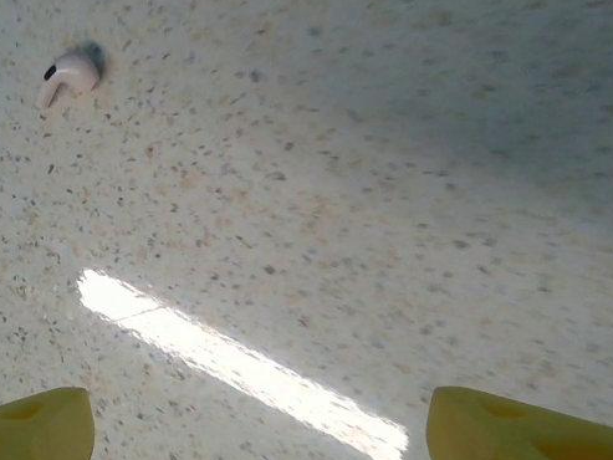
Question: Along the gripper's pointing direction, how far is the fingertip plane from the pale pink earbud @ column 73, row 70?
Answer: roughly 12.9 cm

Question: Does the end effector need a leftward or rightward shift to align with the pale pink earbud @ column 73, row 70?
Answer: left

